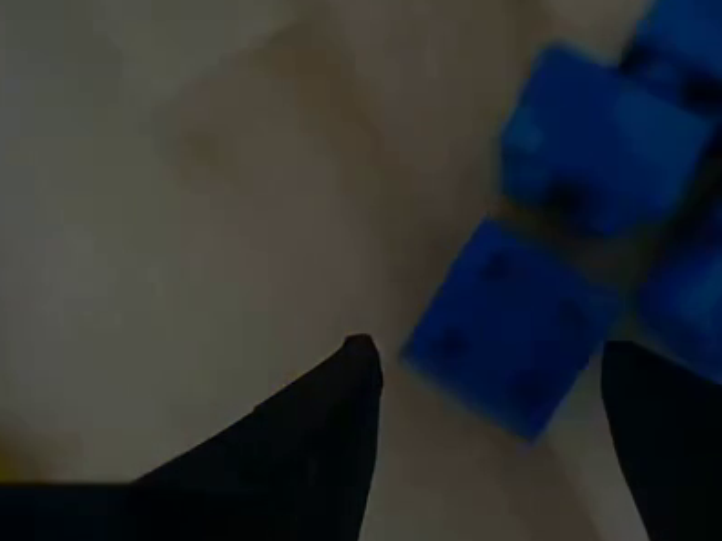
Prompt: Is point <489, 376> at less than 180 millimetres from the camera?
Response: yes

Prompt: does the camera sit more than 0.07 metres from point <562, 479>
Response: yes

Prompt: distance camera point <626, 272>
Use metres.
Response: Close to 0.121 metres.

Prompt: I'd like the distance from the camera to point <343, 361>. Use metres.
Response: Its depth is about 0.094 metres.

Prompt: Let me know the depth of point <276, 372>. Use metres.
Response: It's roughly 0.139 metres from the lens.

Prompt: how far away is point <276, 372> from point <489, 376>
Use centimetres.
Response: About 5.4 centimetres apart.

